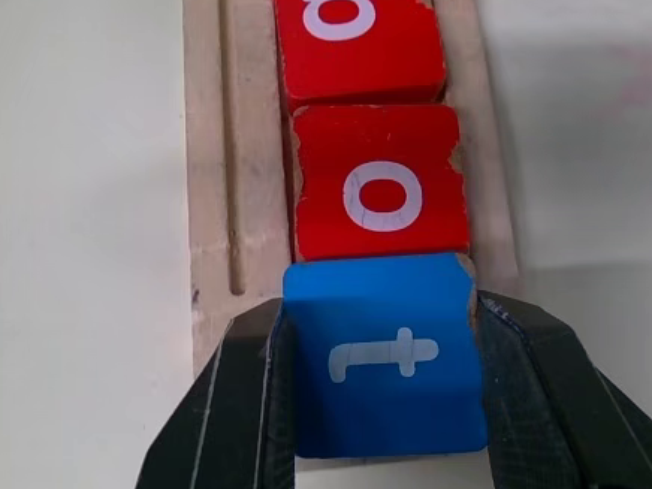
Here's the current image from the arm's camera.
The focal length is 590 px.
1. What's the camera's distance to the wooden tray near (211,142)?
I'd estimate 13.1cm.
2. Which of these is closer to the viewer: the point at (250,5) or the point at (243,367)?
The point at (243,367).
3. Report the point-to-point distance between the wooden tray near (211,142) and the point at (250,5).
Around 3.5cm, point to point.
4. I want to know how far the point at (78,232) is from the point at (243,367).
7.7cm
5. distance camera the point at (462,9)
I'd estimate 14.2cm.
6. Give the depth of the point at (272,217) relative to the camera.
Around 12.4cm.
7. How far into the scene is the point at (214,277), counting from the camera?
Roughly 12.3cm from the viewpoint.
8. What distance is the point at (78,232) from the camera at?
13.2cm, roughly.
